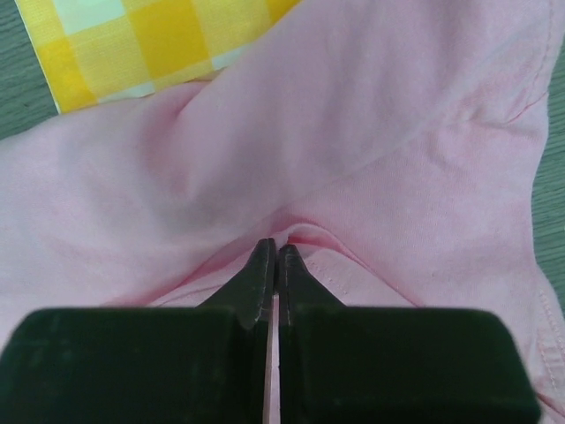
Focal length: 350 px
<question>Estimate depth: the point at (292,77).
A. 11.9 centimetres
B. 8.5 centimetres</question>
<answer>A</answer>
<question>The point at (301,278) to the point at (202,131), how far?
A. 2.1 centimetres
B. 6.9 centimetres
C. 3.8 centimetres</question>
<answer>B</answer>
<question>the camera and the point at (202,131) less than 7 centimetres apart?
A. Yes
B. No</question>
<answer>B</answer>
<question>how far away is the point at (18,295) from the camera in this shot
A. 30.1 centimetres
B. 102.3 centimetres
C. 55.5 centimetres
D. 16.3 centimetres</question>
<answer>D</answer>
<question>depth check: the point at (301,278) beyond the point at (364,236)?
A. No
B. Yes</question>
<answer>A</answer>
<question>i need the depth for the point at (143,98)
A. 14.3 centimetres
B. 21.2 centimetres</question>
<answer>A</answer>
